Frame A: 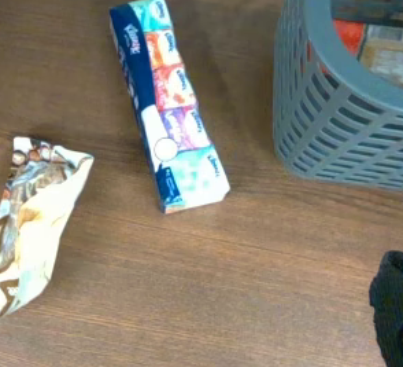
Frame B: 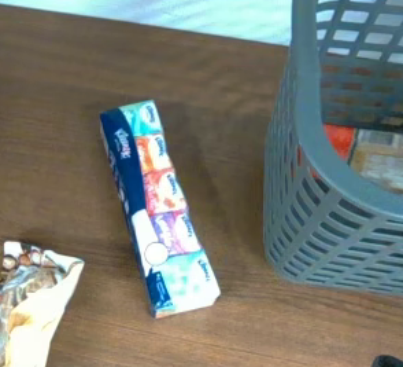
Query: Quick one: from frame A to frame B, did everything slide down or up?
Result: down
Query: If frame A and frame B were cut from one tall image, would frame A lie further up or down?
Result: down
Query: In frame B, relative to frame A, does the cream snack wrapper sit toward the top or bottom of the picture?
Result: bottom
